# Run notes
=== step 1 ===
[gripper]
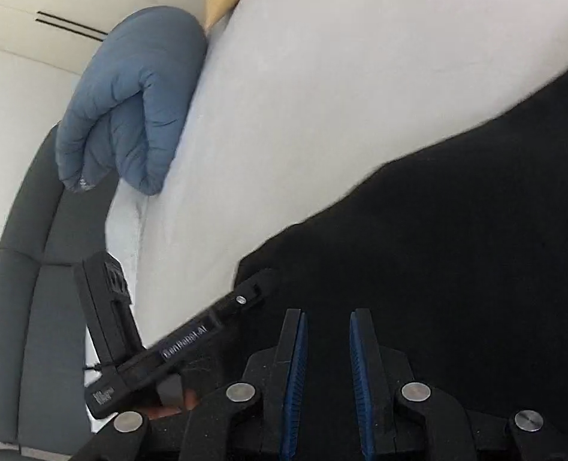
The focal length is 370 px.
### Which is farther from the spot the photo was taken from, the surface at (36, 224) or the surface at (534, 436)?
The surface at (36, 224)

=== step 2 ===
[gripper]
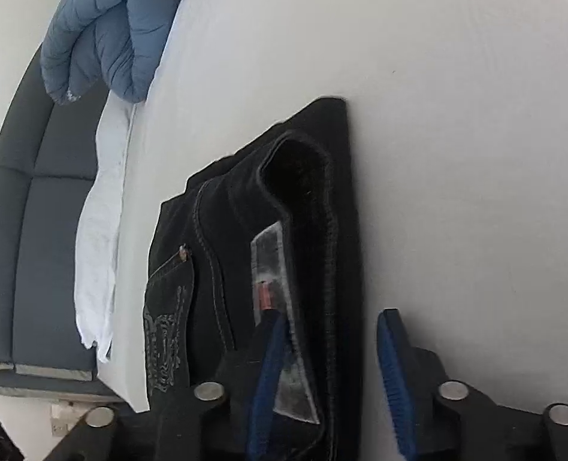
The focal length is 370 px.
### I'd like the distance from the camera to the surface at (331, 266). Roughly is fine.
Roughly 15cm

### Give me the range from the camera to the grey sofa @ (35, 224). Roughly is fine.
Roughly 152cm

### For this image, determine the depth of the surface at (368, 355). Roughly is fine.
Roughly 15cm

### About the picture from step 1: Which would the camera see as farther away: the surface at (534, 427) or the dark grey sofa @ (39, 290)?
The dark grey sofa @ (39, 290)

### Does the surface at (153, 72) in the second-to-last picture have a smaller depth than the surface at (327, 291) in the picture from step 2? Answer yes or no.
No

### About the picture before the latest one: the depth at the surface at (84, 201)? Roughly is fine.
Roughly 195cm

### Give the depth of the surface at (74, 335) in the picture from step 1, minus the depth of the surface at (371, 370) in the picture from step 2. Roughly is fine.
144cm

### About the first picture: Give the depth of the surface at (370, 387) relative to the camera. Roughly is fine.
Roughly 9cm

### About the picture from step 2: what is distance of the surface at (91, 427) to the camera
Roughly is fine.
Roughly 7cm

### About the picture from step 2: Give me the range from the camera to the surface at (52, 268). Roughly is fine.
Roughly 151cm

